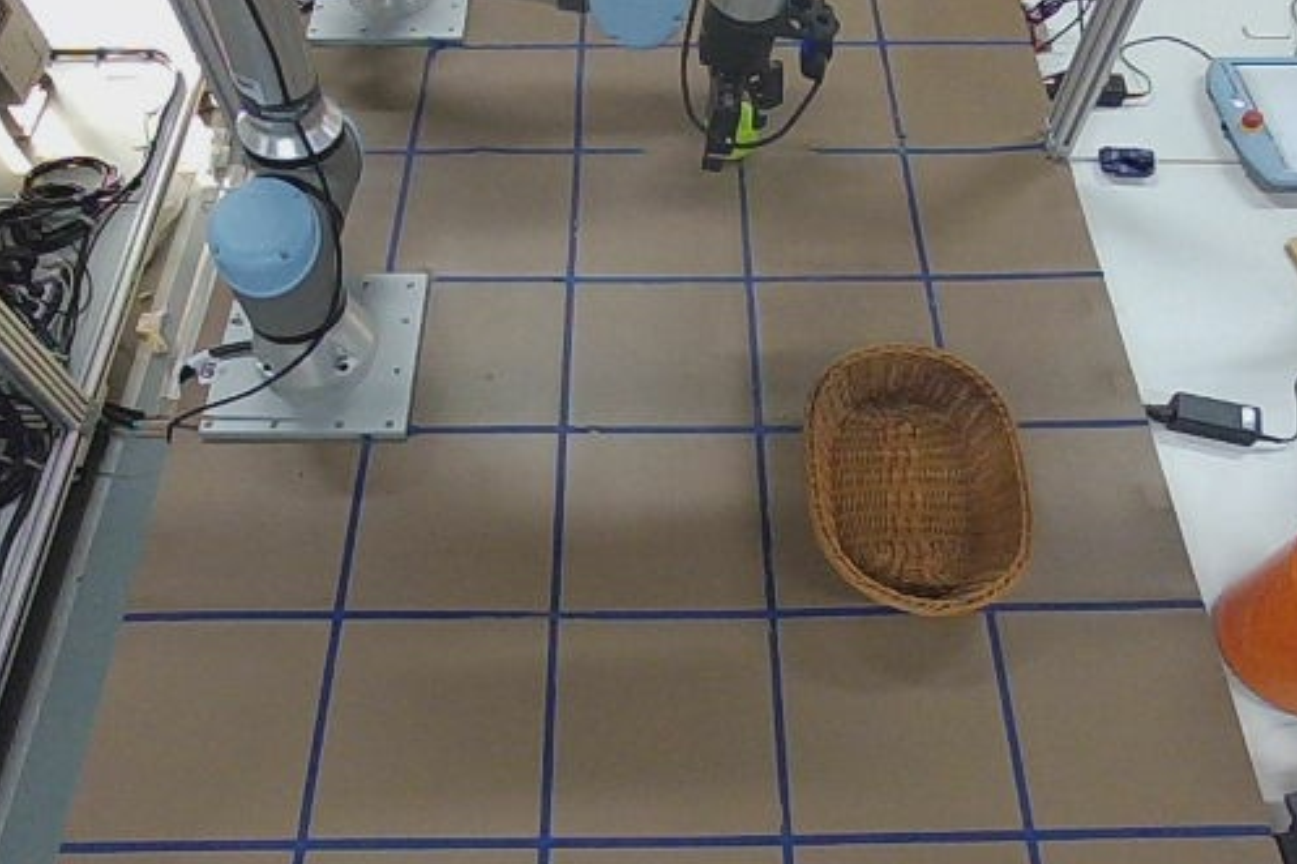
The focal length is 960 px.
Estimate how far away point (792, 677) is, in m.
1.025
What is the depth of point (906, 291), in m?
1.291
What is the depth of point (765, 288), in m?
1.293
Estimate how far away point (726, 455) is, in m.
1.162
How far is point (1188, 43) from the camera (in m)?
1.653
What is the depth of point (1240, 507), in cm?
121.1
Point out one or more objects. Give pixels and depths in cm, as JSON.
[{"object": "blue teach pendant", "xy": [1293, 126], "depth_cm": 151.9}, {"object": "black laptop charger", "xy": [1233, 421], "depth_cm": 124.5}]
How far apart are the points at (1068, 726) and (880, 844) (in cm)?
23.8
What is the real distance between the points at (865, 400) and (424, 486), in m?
0.545
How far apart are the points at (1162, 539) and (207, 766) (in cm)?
107.1
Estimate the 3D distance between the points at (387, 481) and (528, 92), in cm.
70.4
